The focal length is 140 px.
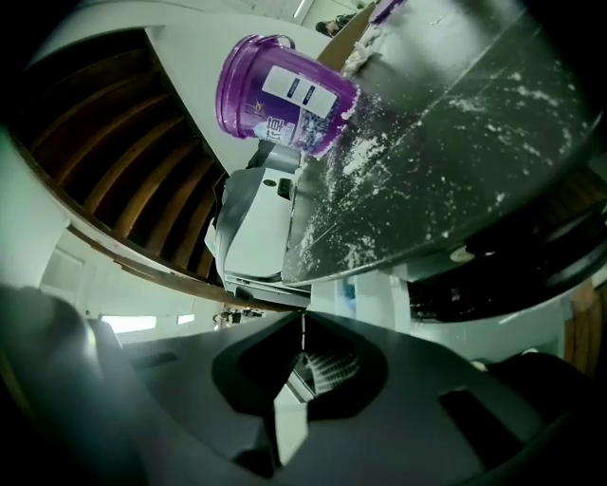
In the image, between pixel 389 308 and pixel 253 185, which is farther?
pixel 253 185

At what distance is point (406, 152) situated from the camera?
64 millimetres

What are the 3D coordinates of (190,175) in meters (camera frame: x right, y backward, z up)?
(-1.115, -1.121, 0.644)

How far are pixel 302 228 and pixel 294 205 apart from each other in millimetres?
112

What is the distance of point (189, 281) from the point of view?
118.3cm

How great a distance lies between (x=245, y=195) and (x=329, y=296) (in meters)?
0.432

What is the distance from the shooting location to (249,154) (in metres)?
1.337

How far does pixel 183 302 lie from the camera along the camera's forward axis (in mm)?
2907

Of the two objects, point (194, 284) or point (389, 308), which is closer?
point (389, 308)

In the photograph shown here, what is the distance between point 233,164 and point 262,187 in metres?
1.328

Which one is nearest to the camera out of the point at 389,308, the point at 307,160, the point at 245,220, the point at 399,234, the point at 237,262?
the point at 399,234

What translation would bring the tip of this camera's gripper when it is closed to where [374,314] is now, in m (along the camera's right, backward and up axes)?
(0.068, -0.001, -0.011)

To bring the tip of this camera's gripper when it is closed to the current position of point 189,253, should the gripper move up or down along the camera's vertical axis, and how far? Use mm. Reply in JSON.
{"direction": "down", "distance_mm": 68}

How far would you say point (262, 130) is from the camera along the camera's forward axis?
16.4 cm

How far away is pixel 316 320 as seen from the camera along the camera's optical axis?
0.298 feet

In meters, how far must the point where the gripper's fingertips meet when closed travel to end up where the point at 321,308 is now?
0.115

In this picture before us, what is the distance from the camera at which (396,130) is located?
7.2 cm

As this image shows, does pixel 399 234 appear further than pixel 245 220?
No

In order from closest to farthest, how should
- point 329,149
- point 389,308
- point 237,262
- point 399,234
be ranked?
point 399,234 < point 389,308 < point 329,149 < point 237,262

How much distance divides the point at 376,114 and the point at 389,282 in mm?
149

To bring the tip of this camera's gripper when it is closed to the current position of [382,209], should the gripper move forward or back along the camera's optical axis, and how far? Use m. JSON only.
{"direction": "back", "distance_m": 0.031}

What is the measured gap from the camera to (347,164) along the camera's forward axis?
0.424 ft

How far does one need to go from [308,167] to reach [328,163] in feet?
0.367

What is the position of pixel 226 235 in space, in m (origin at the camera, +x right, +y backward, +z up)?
(-0.256, -0.442, 0.015)

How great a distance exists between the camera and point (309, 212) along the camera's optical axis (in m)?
0.203

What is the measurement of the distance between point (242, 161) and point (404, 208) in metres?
1.770

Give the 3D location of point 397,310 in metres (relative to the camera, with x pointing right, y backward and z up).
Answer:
(0.073, -0.092, -0.054)
